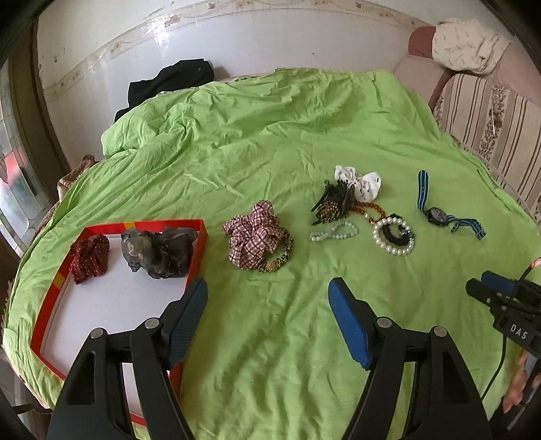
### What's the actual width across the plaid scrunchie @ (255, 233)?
2.9 inches

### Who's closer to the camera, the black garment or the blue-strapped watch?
the blue-strapped watch

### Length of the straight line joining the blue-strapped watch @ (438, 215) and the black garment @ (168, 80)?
33.3 inches

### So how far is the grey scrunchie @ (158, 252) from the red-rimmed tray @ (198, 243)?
2.2 inches

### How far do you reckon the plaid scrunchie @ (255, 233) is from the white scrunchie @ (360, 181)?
7.6 inches

